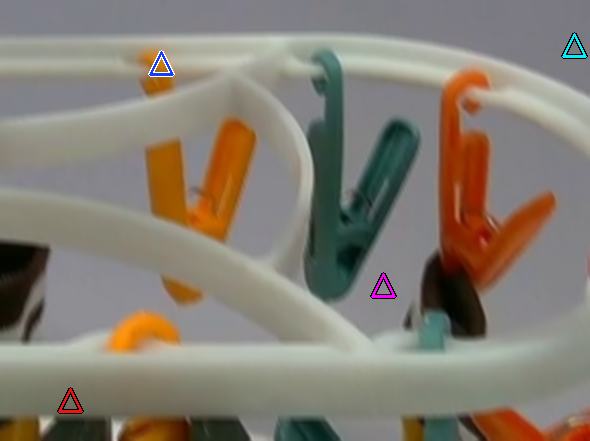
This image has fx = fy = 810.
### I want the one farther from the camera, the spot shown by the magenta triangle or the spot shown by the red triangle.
the spot shown by the magenta triangle

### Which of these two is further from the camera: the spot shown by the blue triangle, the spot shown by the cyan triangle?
the spot shown by the cyan triangle

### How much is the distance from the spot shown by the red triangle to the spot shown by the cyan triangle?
33.7 cm

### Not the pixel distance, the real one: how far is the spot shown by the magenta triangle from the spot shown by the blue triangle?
34.3 cm

